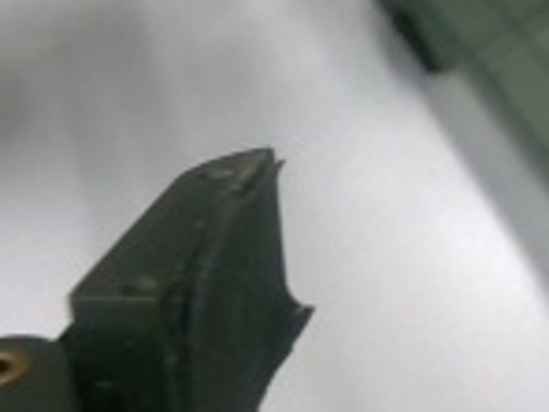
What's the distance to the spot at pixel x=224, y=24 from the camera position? approx. 11.9 inches
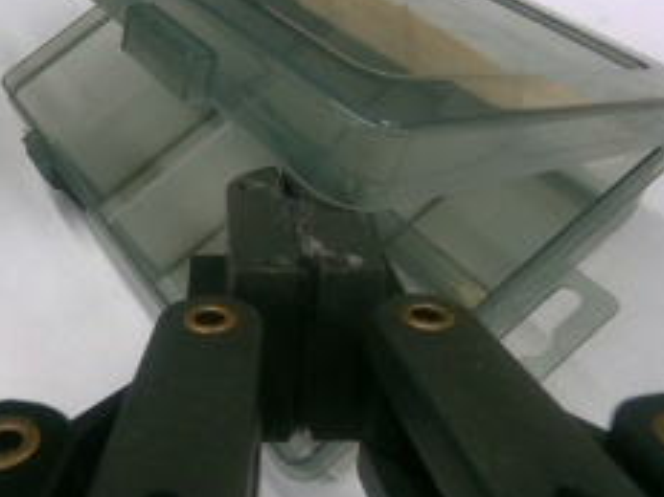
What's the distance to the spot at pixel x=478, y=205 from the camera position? approx. 8.5 inches
